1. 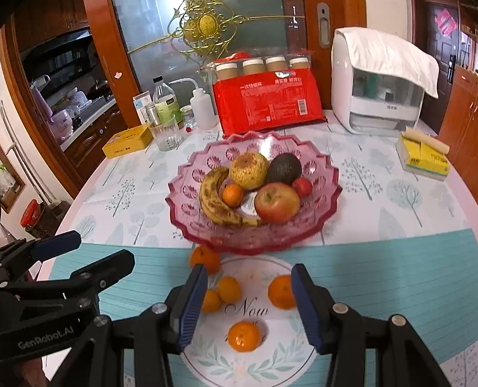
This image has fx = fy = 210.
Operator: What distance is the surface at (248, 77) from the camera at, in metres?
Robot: 0.462 m
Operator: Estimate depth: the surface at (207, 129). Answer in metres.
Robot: 0.620 m
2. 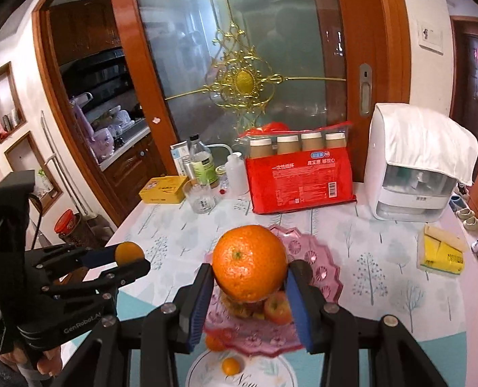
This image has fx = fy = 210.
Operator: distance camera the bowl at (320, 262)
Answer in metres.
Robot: 0.369 m
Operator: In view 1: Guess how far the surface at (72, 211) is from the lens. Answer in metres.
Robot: 0.476 m
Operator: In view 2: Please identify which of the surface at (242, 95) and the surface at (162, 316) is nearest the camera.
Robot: the surface at (162, 316)
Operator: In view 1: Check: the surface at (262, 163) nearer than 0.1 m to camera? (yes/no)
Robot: no
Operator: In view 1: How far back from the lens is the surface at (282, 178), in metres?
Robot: 0.333 m
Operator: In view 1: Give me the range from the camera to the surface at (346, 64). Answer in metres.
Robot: 0.375 m
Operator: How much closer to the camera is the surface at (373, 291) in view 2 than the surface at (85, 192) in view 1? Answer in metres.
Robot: 0.201 m
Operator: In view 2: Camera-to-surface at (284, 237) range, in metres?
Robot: 0.433 m
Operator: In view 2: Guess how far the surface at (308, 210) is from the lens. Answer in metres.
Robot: 0.555 m
